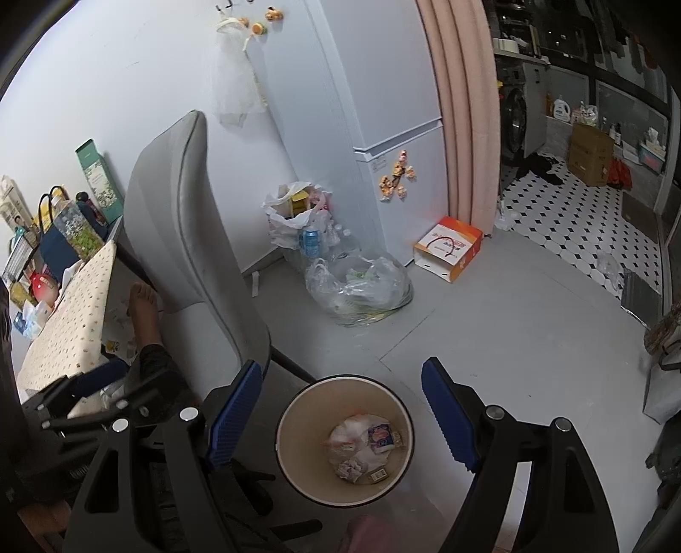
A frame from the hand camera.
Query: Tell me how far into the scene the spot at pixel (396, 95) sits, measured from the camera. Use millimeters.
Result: 643 mm
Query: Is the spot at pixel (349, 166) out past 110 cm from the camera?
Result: No
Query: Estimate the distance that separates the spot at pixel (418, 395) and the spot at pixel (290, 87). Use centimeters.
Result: 112.2 cm
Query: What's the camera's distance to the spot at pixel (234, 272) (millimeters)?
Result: 431 mm
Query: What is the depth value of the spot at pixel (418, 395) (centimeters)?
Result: 77.7 cm
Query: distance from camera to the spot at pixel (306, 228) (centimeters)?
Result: 94.5 cm
